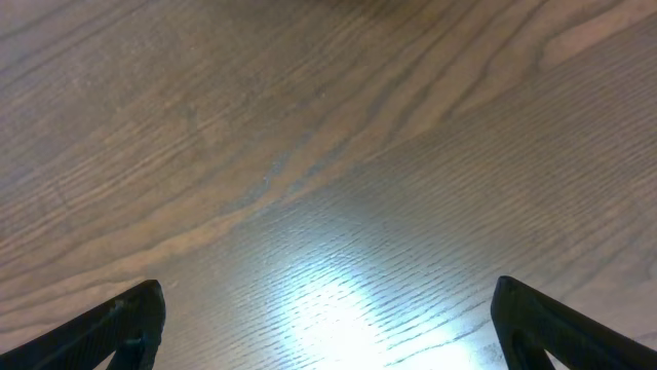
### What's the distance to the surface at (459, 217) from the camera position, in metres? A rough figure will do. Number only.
0.26

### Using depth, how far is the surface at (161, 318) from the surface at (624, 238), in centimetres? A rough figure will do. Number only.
31

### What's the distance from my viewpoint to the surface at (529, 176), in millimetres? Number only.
250

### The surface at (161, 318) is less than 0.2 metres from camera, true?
Yes.

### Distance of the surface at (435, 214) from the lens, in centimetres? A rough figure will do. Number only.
26

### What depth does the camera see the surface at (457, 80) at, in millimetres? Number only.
245

